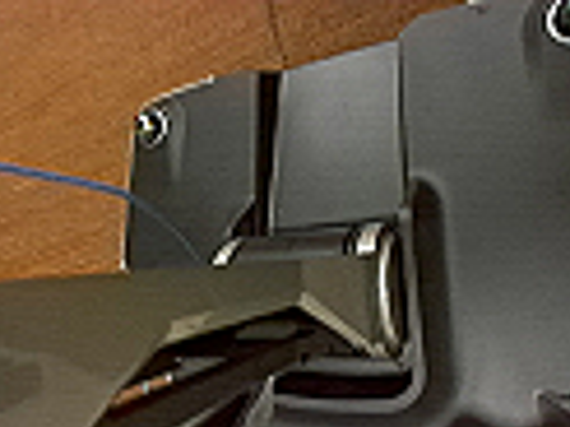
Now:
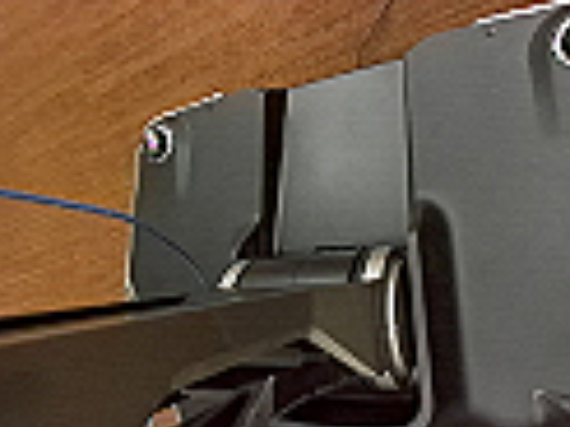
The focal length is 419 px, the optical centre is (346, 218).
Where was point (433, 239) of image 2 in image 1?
[424, 216]
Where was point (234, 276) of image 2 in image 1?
[229, 251]
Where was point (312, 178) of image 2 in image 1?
[307, 159]
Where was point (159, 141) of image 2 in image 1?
[153, 125]
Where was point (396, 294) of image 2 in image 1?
[387, 270]
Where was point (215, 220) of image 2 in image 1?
[210, 201]
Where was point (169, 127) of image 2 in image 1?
[162, 110]
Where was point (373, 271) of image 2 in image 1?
[365, 245]
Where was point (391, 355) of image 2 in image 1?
[382, 324]
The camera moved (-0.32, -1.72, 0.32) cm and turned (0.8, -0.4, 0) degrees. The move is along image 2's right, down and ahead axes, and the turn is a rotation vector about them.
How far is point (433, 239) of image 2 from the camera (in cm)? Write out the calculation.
Match in image 1: (424, 216)
Lens distortion: small
Corrected for the turn = (424, 216) rotated by (-0.8, 0.4, 0) degrees = (427, 222)
Disparity in y = 222 - 239 = -17 px
Pixels from centre = 222 - 218 = 4 px
Depth = (focal length · move down - pixels from centre · move ahead) / disparity = (419 · (-1.72) - 4 · 0.32) / (-17) = (-720.68 - 1.28) / (-17) = -721.96 / (-17) = 42.5 cm
